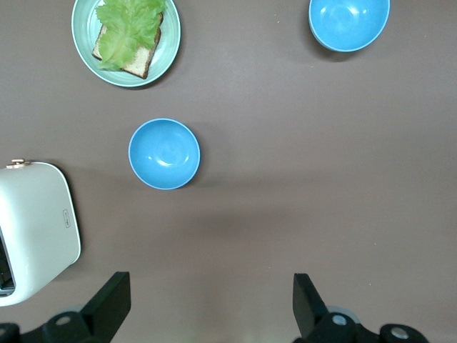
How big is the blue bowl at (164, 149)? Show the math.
Actual size ≈ 13.7 cm
Edges: (164, 118), (164, 189)
Apparent size = 189 − 118 = 71 px
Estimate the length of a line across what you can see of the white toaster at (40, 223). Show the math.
Actual size ≈ 24.2 cm
Edges: (40, 162), (40, 289)
Apparent size = 289 − 162 = 127 px
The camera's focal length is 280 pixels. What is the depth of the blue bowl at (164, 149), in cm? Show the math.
Depth = focal length × actual size / apparent size = 280 × 13.7 / 71 = 54.0 cm
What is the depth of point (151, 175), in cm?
55.0
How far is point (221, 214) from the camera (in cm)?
59.4
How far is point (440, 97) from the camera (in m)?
0.537
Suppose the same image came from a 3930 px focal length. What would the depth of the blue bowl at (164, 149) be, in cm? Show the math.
Depth = focal length × actual size / apparent size = 3930 × 13.7 / 71 = 758.3 cm
